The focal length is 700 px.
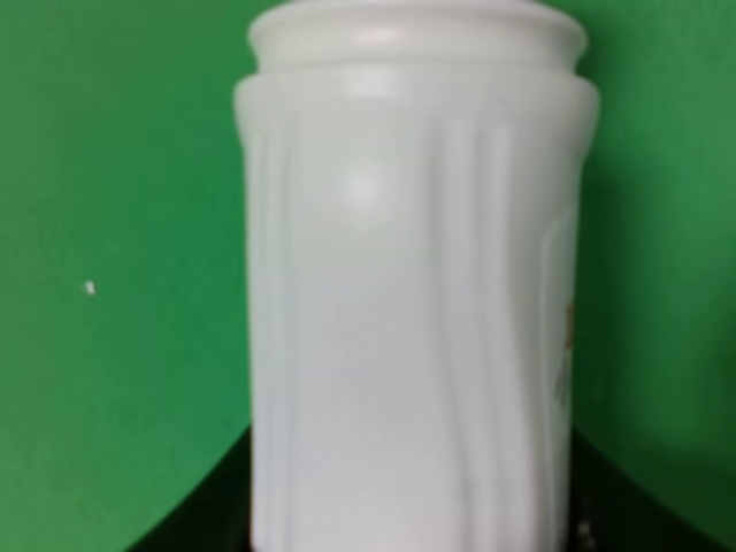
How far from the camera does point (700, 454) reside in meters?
0.134

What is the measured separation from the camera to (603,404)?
13.6cm

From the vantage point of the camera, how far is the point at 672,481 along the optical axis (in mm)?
133

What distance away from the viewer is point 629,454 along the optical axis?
0.441 feet

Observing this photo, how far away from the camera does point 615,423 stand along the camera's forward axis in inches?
5.35

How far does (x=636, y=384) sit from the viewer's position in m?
0.136

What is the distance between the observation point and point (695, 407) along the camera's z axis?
135 millimetres
